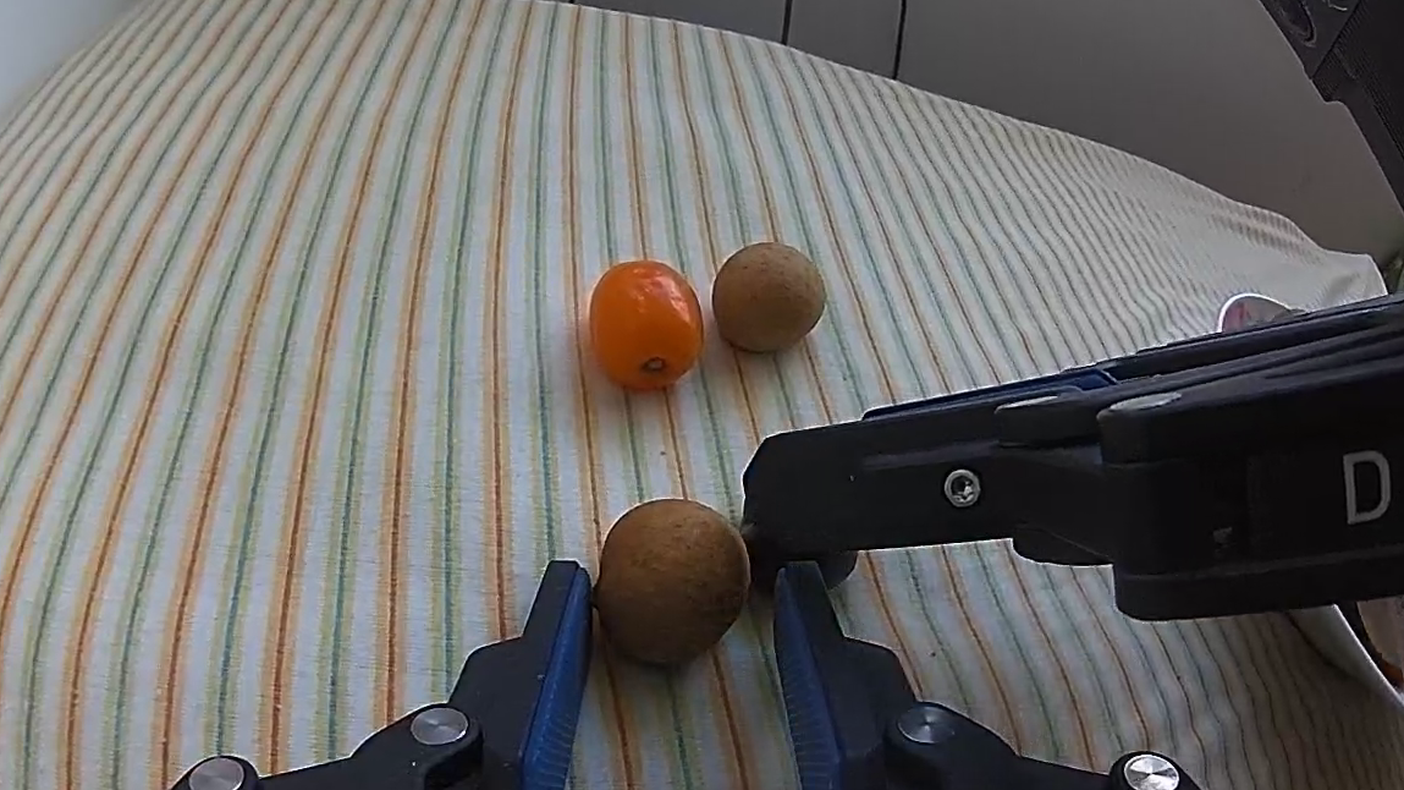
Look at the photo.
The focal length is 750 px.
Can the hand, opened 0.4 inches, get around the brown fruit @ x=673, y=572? no
